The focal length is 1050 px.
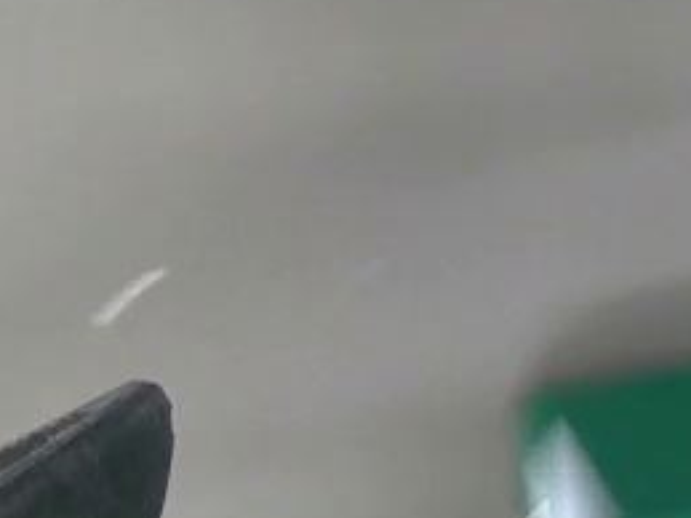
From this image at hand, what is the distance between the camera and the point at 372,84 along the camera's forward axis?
23.3 cm

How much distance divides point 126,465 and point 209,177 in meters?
0.107

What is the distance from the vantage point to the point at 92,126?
0.229 m

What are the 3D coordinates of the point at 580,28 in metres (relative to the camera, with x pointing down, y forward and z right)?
(-0.053, 0.235, 0.054)

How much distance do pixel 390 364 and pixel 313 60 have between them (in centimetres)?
7.4

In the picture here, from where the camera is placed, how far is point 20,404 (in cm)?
24.5

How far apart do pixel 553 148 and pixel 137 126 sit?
0.305 feet

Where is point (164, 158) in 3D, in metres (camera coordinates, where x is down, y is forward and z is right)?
(-0.021, 0.233, -0.038)

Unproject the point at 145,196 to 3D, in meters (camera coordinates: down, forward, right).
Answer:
(-0.013, 0.234, -0.042)

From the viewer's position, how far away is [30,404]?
0.804ft

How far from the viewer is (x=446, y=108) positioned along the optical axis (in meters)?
0.237

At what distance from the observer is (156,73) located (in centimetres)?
22.7

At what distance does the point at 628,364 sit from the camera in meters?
0.262

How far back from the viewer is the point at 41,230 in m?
0.234

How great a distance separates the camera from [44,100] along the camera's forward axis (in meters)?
0.227

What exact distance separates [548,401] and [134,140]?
115mm

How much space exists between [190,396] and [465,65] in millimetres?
99

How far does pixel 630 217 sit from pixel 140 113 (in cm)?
11.6
